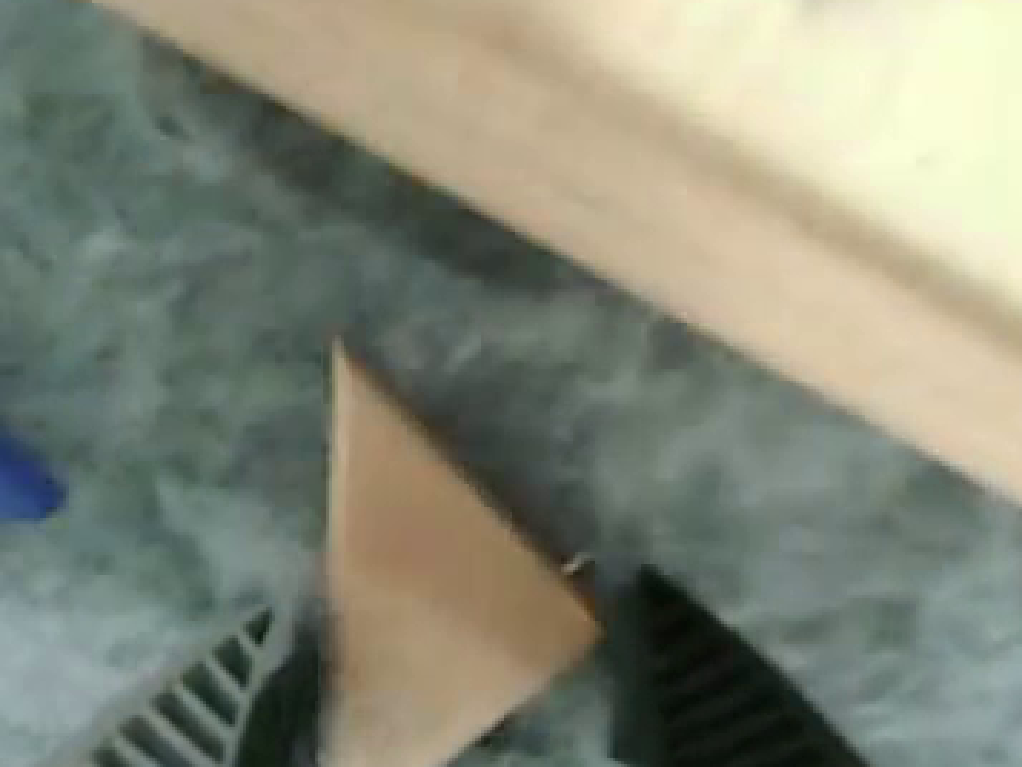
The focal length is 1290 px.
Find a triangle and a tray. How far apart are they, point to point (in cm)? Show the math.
Triangle: at (425, 611), depth ≈ 11.4 cm
Tray: at (768, 301), depth ≈ 10.2 cm
Gap in the image plane ≈ 3.8 cm
Depth gap = 11.4 − 10.2 = 1.2 cm
Straight-line distance = √(gap in the image plane² + depth gap²) = √(3.8² + 1.2²) = 4.0 cm
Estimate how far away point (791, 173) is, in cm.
10.3
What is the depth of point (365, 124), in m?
0.10
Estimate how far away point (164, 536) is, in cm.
12.0
